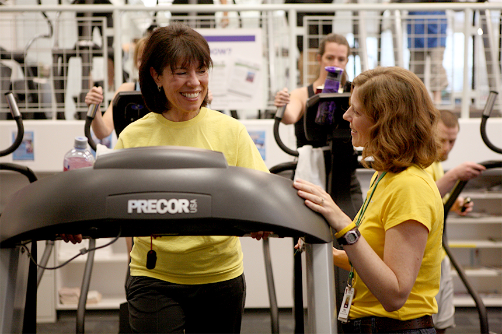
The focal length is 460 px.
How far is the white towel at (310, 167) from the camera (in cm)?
218.9
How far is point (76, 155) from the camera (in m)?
1.700
